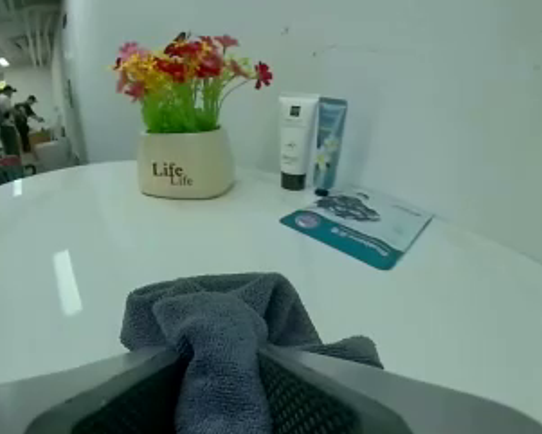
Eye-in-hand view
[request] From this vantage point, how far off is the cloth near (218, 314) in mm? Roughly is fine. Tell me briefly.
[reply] Close to 100 millimetres.
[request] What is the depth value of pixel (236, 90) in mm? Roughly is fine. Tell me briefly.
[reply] The depth is 481 millimetres.
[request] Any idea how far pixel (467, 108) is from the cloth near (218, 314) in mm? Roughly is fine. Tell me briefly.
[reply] Approximately 305 millimetres.
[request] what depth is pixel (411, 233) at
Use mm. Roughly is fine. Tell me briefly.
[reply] Around 259 millimetres.
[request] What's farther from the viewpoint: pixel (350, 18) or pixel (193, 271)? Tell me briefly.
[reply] Probably pixel (350, 18).
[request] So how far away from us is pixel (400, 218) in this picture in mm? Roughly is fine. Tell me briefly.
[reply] Somewhere near 284 millimetres.
